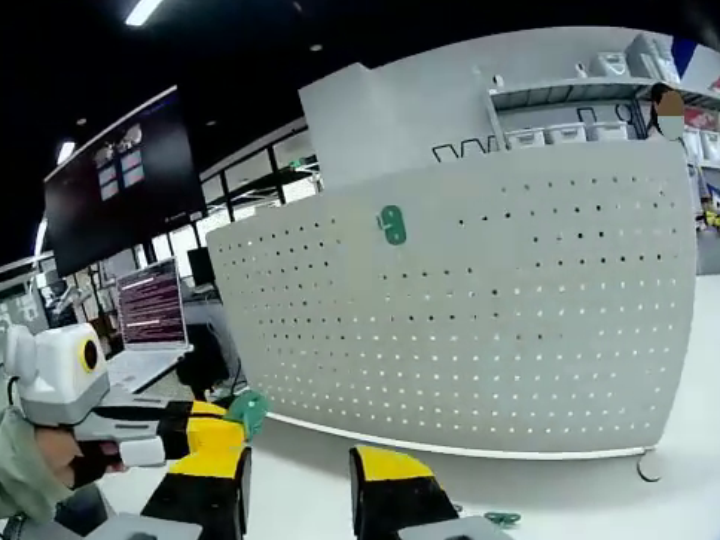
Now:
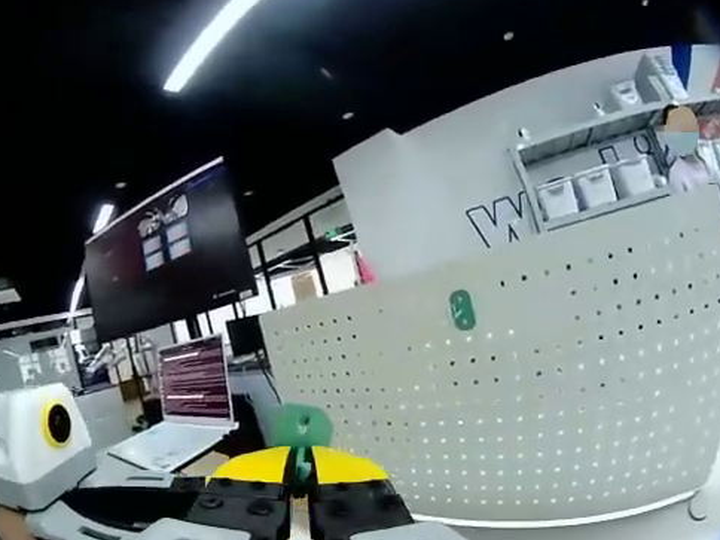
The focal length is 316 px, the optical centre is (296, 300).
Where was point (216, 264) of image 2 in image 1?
[168, 189]
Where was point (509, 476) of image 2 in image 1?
[446, 398]
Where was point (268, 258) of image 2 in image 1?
[231, 188]
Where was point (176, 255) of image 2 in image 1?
[130, 182]
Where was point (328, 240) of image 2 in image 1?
[292, 170]
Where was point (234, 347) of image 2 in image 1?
[195, 278]
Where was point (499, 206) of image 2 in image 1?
[466, 146]
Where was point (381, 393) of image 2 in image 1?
[317, 306]
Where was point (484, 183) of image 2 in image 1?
[453, 123]
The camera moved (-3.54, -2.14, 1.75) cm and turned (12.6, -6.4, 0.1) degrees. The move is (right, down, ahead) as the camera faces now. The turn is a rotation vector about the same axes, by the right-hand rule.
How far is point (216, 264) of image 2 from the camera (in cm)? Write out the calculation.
In image 1: (168, 189)
Lens distortion: too large to triangulate
Depth: about 69.8 cm
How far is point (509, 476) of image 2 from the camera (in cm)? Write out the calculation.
In image 1: (446, 398)
Lens distortion: too large to triangulate
Depth: about 27.4 cm
